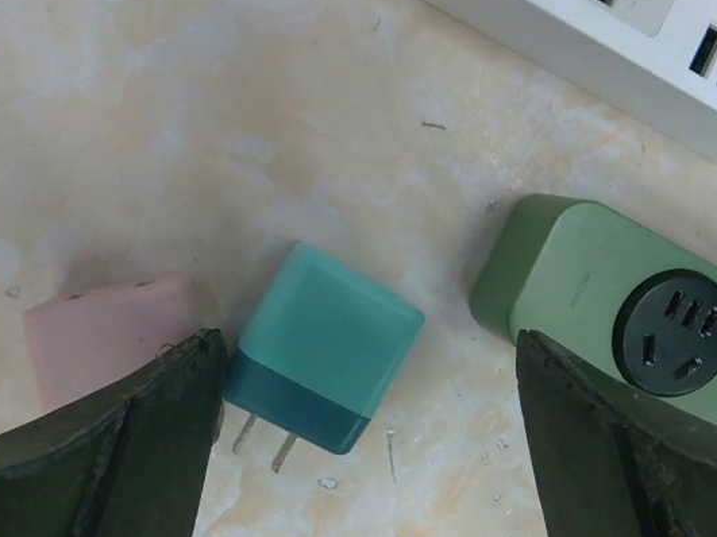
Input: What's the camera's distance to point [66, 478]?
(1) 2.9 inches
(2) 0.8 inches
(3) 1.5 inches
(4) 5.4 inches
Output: 1
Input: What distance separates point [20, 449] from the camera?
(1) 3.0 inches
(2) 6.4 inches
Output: 1
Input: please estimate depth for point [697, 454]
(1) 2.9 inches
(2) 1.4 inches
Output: 1
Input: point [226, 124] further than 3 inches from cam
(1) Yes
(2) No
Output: 1
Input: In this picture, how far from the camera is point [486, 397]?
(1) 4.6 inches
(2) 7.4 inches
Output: 2
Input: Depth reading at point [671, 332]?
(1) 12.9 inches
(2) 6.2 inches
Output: 2
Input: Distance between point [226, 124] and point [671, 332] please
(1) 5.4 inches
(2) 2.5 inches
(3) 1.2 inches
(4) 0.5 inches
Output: 1
